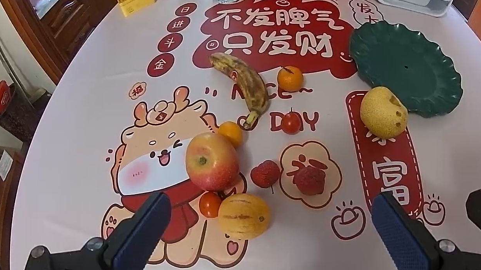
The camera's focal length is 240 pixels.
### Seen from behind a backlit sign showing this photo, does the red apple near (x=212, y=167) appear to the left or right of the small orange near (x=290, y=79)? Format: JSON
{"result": "right"}

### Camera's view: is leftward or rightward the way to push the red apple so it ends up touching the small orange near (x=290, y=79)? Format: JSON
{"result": "rightward"}

